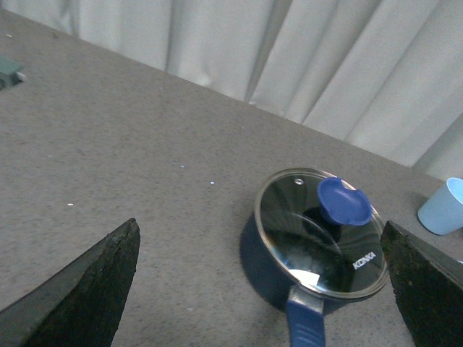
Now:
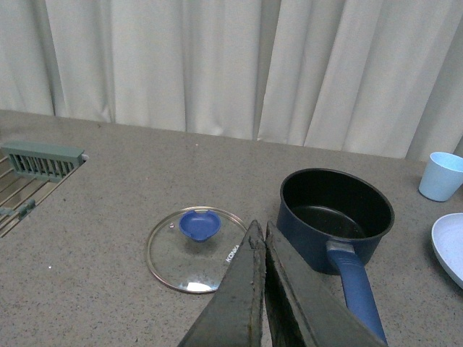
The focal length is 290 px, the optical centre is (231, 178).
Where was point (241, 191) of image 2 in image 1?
[210, 171]
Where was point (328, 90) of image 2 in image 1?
[352, 65]
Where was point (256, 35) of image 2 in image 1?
out of view
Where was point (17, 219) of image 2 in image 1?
out of view
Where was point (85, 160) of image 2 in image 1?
[20, 81]
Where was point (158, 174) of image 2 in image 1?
[110, 124]
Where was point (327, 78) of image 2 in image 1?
[356, 48]
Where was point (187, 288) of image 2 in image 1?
hidden
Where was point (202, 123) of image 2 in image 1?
[188, 65]
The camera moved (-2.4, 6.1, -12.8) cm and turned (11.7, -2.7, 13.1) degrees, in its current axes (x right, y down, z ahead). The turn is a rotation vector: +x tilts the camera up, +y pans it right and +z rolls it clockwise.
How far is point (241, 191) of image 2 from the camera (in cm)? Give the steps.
Same point in image 1: (210, 171)
Lens distortion: small
Without the rotation = (210, 171) rotated by (-11.7, 2.7, -13.1) degrees = (229, 234)
Parallax in y = 234 - 191 = 43 px
Pixels from centre = 234 - 178 = 56 px
Depth = (focal length * move down - pixels from centre * move ahead) / parallax = (290 * 6.1 - 56 * (-12.8)) / 43 = (1769 - (-716.8)) / 43 = 2485.8 / 43 = 57.8 cm
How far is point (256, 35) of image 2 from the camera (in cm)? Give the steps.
Same point in image 1: out of view, so can't triangulate
Estimated depth ~ 62.2 cm
